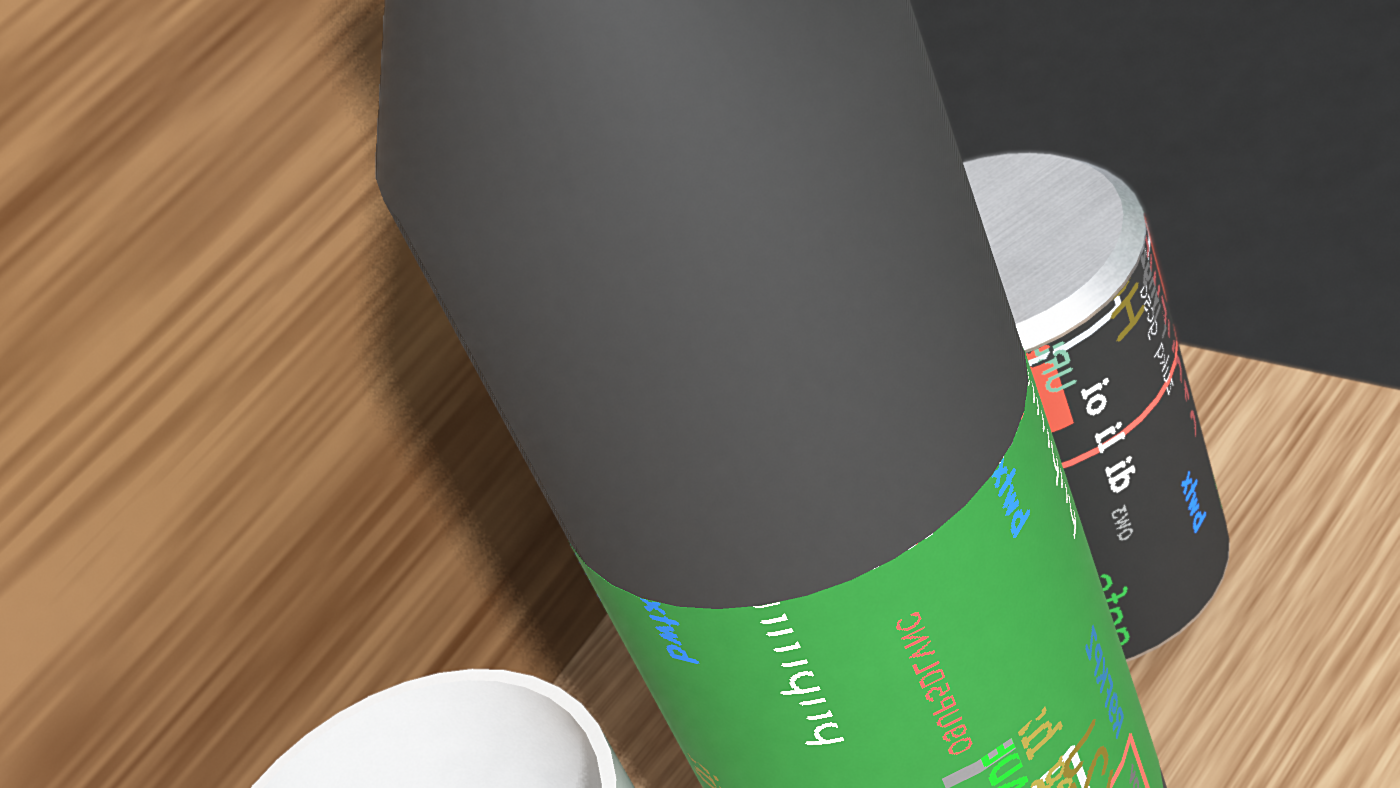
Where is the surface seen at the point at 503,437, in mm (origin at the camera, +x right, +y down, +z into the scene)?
(-51, 11, 541)

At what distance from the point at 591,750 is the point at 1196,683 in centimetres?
15.6

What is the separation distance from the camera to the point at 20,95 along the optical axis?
0.417m

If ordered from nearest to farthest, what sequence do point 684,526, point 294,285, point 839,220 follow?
point 839,220
point 684,526
point 294,285

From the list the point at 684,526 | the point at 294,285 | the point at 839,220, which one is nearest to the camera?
the point at 839,220

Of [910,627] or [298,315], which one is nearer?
[910,627]

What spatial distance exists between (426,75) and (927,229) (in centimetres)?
7.9

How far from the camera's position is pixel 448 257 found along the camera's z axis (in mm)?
308

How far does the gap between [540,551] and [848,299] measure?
265 millimetres

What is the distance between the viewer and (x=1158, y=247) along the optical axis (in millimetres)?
2098

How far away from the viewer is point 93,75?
42.9cm

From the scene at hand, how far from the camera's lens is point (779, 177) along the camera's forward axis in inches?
11.51

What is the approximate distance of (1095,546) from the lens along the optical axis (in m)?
0.477

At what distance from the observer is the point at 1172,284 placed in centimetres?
204.8

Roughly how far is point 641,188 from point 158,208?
0.628 ft

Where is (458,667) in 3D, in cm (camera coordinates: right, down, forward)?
(-6.3, 7.1, 54.1)

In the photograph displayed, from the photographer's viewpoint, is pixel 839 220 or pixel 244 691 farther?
pixel 244 691

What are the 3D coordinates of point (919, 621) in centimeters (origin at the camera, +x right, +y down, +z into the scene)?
(3.6, 3.8, 34.5)

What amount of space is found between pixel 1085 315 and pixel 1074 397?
0.78 inches

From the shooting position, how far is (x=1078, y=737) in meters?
0.382

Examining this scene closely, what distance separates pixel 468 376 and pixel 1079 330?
6.45 inches

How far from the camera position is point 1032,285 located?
44.9cm
